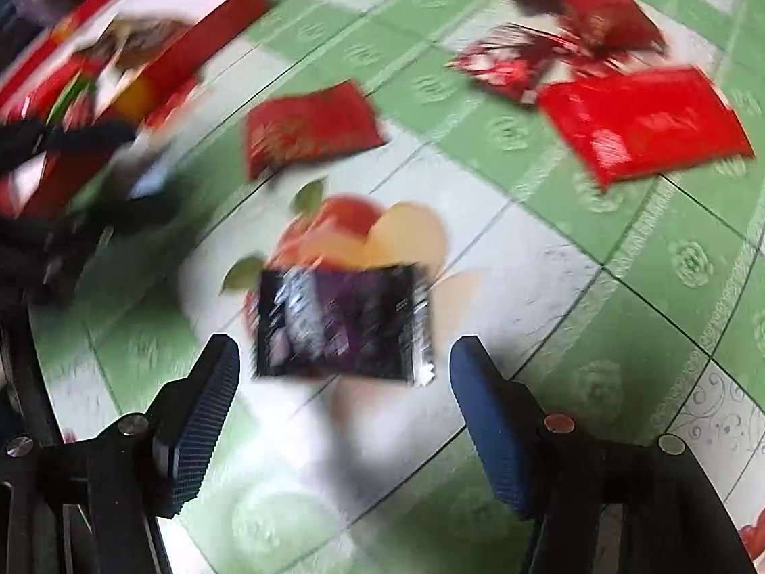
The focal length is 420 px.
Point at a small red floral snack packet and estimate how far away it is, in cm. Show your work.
Pixel: (331, 122)
Edge pixels: (245, 144), (372, 110)
Size in the image = sqrt((372 - 245)**2 + (144 - 110)**2) = 131 px
Actual size ~ 6.4 cm
Distance from the camera = focal length * actual size / size in the image = 420 * 6.4 / 131 = 20.5 cm
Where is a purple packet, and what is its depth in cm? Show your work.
Pixel: (323, 321)
Edge pixels: (258, 319), (428, 325)
Size in the image = sqrt((428 - 258)**2 + (325 - 319)**2) = 170 px
Actual size ~ 6.6 cm
Distance from the camera = focal length * actual size / size in the image = 420 * 6.6 / 170 = 16.3 cm
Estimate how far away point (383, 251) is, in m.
0.167
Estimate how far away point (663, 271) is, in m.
0.127
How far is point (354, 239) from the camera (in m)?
0.174
